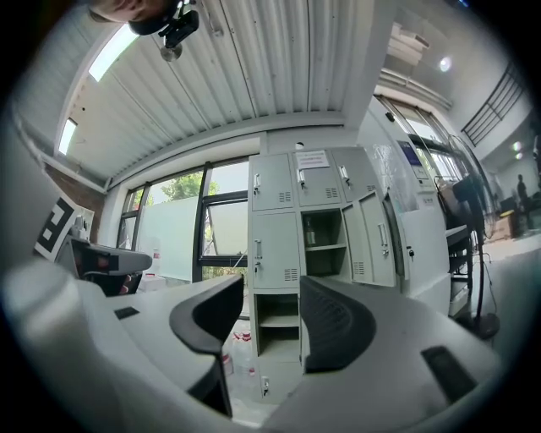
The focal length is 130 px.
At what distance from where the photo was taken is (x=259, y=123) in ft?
4.978

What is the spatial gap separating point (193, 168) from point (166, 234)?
123.2cm

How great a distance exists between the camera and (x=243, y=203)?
174.2 centimetres

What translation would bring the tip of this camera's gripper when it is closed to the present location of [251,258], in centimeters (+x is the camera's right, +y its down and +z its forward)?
(-10.3, 20.6, 58.9)

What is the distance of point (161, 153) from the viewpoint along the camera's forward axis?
1.732 m

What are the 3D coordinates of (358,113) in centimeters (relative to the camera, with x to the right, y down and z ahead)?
(112.4, -126.7, 118.7)

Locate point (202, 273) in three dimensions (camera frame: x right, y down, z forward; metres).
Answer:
(-0.908, 0.808, 1.480)

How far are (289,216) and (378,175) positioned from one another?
716mm

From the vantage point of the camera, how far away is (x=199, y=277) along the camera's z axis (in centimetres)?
142.6

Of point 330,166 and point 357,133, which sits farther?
point 357,133

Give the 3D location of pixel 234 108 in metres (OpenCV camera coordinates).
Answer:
(-0.485, -1.391, 1.389)

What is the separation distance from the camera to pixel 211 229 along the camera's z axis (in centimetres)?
172.8

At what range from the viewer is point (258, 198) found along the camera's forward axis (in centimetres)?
80.2

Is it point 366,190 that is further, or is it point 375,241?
point 366,190

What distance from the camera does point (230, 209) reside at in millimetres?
1755

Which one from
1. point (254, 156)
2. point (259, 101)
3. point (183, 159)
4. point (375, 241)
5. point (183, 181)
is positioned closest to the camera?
point (375, 241)

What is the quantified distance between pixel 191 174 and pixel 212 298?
2521 millimetres

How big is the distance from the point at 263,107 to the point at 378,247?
6.378ft

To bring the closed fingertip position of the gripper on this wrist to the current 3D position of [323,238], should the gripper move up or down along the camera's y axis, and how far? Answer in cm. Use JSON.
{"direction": "down", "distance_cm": 15.9}

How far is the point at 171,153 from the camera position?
1719mm

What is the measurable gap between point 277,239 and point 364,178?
2.324 ft

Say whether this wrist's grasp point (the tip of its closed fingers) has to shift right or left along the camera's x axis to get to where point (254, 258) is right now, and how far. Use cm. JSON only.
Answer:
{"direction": "left", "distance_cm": 8.9}

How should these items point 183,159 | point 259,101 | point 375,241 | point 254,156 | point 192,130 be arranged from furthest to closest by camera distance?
point 183,159 → point 192,130 → point 259,101 → point 254,156 → point 375,241

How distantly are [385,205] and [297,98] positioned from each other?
1.653 meters

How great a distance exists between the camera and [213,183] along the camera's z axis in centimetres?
190.3

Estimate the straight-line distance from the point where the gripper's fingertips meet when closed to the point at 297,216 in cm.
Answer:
64.6

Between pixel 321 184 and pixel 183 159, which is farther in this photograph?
pixel 183 159
